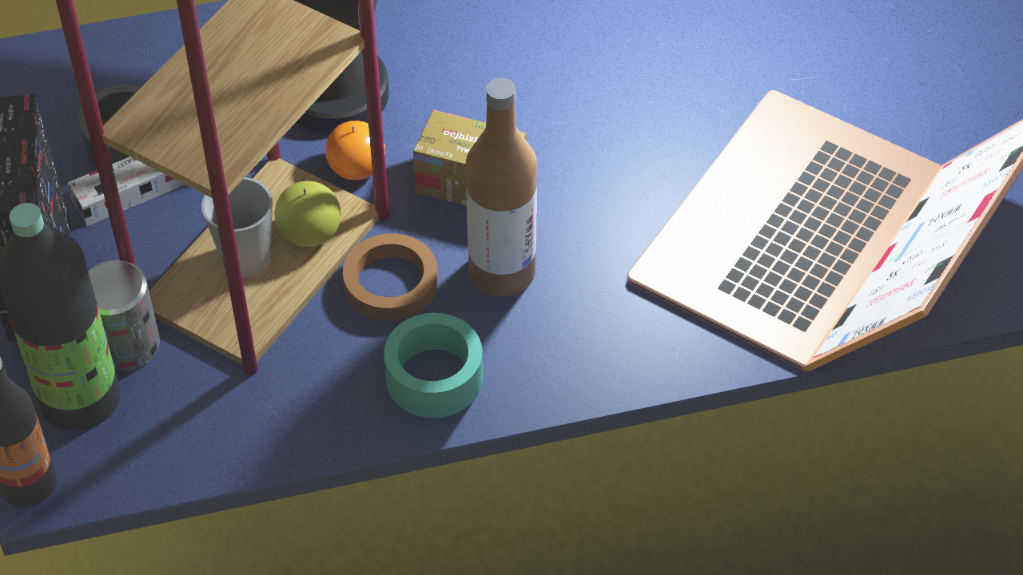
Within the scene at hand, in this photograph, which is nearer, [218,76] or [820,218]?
[218,76]

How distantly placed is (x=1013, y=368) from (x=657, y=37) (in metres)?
0.82

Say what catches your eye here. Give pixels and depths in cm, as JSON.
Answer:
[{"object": "can", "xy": [125, 313], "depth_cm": 216.2}]

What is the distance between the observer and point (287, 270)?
2.31 m

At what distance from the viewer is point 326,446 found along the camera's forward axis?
2.18 metres

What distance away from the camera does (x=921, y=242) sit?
2229mm

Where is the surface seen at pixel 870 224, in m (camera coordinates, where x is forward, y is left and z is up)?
(2.349, -0.412, 0.072)

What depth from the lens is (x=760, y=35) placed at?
2.55 meters

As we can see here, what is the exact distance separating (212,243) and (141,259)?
8.3 centimetres

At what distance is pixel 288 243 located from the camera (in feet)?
7.66

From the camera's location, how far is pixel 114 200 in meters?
2.13

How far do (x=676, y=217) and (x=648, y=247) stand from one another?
0.06 m

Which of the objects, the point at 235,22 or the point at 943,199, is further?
the point at 943,199

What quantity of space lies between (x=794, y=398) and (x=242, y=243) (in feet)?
3.34

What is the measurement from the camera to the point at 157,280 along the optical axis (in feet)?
7.60

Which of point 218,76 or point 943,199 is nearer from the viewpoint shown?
point 218,76

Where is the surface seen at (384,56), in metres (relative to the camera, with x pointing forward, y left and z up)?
(2.530, 0.157, 0.286)

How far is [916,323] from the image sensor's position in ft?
7.48
